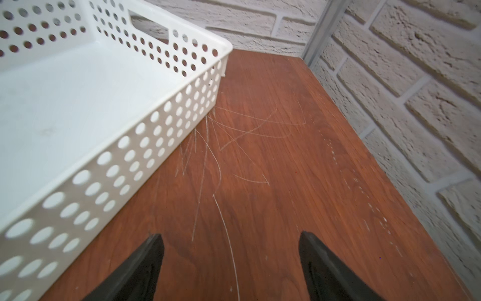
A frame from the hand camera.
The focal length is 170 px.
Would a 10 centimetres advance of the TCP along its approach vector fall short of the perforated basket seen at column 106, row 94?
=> Yes
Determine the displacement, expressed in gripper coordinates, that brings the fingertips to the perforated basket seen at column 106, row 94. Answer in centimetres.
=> Left 16 centimetres, up 5 centimetres and forward 16 centimetres
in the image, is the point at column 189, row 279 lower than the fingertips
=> Yes
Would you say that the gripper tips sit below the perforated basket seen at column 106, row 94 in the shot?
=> Yes
